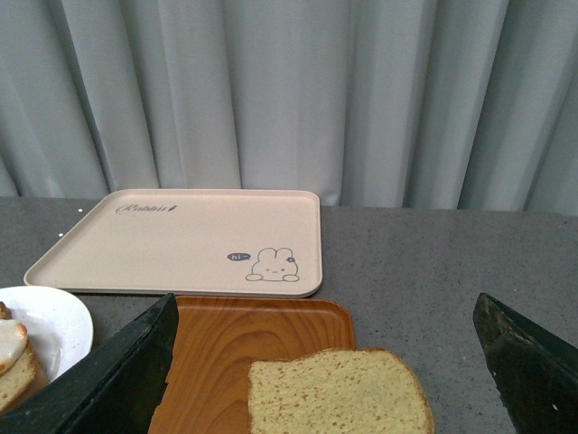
Would the horizontal pixel coordinate of the centre be smaller than that of the plate near (57, 320)? no
Splitting the photo down the middle, which half would be wrong to throw away if the part of the plate near (57, 320) is needed, right or left? left
